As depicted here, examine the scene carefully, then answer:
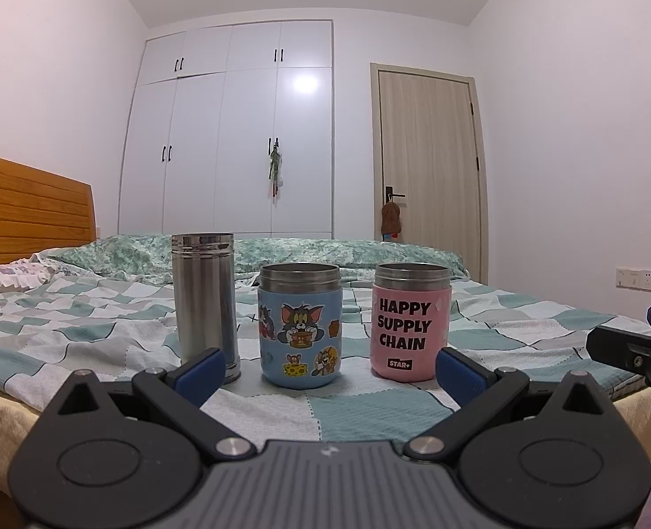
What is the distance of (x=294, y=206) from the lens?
2.333 m

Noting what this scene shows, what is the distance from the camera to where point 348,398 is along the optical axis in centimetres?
26.3

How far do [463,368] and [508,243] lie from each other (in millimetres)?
2408

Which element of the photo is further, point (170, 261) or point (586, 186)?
point (586, 186)

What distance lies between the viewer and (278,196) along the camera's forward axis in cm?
232.6

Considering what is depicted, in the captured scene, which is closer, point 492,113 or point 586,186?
point 586,186

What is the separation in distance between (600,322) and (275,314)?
478 mm

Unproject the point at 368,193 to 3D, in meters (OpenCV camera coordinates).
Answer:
(0.313, -0.514, 2.351)

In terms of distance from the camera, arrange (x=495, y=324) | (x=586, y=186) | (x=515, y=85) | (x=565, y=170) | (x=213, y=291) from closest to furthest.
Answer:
(x=213, y=291), (x=495, y=324), (x=586, y=186), (x=565, y=170), (x=515, y=85)

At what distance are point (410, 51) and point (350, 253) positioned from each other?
7.254 ft

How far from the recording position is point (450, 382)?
0.121 m

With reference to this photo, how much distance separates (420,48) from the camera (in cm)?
232.7

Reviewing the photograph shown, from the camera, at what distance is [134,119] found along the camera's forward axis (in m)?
2.264

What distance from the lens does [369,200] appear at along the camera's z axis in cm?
235.3

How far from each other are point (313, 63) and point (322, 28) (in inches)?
15.80

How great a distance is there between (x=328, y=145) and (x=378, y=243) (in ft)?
4.362

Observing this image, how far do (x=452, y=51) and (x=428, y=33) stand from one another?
0.889 ft

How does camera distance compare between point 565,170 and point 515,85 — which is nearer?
point 565,170

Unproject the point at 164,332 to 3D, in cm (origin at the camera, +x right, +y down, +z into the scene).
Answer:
(-23.6, 9.8, 43.6)

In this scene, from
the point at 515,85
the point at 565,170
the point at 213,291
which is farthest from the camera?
the point at 515,85

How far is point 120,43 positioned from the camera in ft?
6.080

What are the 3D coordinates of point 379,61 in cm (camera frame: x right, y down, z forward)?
(42.9, -166.6, 231.9)

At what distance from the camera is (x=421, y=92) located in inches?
92.16
